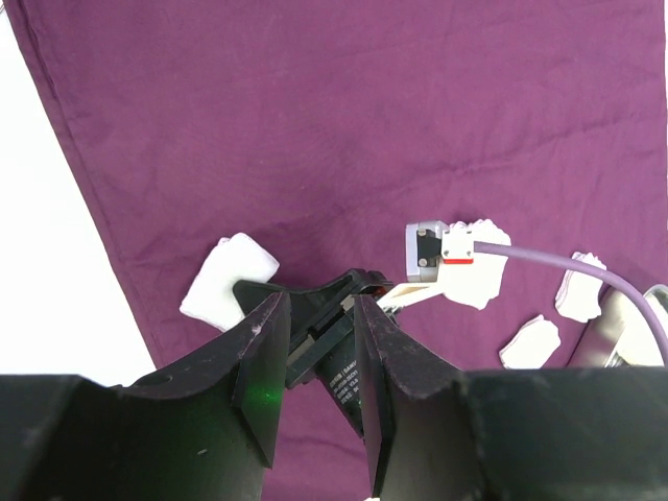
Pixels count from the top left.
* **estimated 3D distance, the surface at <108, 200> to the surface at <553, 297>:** 0.46 m.
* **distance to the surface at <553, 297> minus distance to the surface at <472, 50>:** 0.09 m.
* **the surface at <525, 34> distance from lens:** 0.39 m.
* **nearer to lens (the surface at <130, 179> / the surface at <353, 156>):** The surface at <130, 179>.
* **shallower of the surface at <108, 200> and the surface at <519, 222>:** The surface at <108, 200>.
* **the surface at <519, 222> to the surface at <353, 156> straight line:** 0.20 m.
